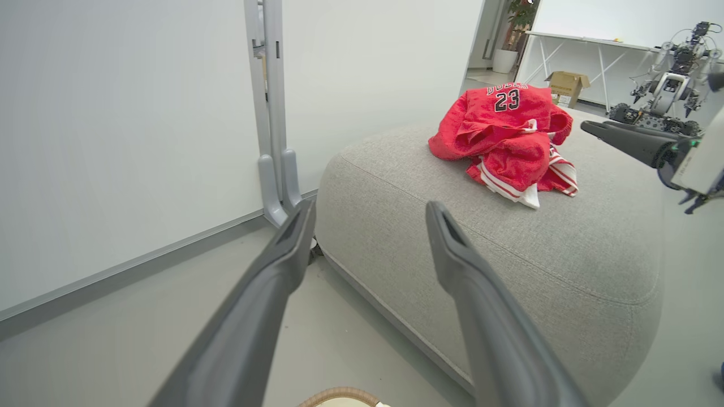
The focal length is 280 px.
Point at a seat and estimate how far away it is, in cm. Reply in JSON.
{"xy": [508, 265], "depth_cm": 33.8}
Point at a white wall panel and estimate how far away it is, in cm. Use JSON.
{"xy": [112, 141], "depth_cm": 47.3}
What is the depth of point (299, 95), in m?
0.708
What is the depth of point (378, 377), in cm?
50.3
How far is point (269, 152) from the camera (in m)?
0.718
